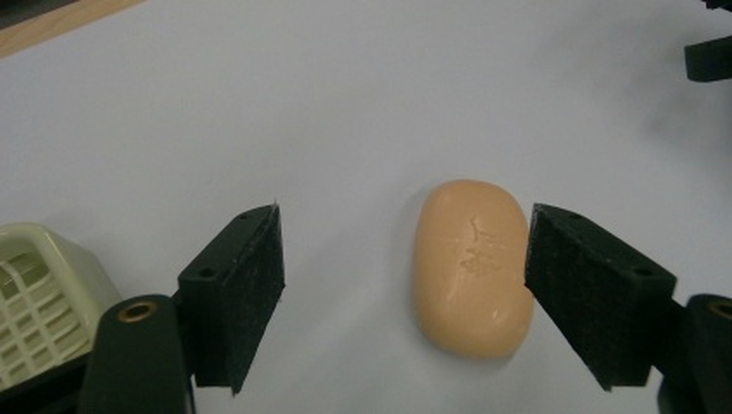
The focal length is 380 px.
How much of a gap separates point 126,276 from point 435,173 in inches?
6.99

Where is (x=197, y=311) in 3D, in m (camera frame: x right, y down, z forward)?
(-0.031, 0.019, 0.068)

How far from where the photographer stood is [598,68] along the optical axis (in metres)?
0.277

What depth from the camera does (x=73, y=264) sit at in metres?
0.162

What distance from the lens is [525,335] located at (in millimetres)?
165

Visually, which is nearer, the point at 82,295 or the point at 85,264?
the point at 82,295

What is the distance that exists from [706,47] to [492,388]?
226mm

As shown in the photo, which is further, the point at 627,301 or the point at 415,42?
the point at 415,42

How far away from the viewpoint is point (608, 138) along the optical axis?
0.794 feet

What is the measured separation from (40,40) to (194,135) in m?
0.166

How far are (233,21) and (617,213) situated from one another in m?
0.305

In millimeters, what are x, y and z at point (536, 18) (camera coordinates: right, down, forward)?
(140, -156, 306)

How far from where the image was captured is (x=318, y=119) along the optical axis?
246 mm

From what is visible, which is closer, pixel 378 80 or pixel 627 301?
pixel 627 301

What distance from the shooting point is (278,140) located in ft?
0.778

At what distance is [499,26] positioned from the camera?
29.9 cm

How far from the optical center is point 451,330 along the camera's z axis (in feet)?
0.530

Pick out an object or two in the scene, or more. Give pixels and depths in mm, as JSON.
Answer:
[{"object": "soap", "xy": [472, 266], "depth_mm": 169}]
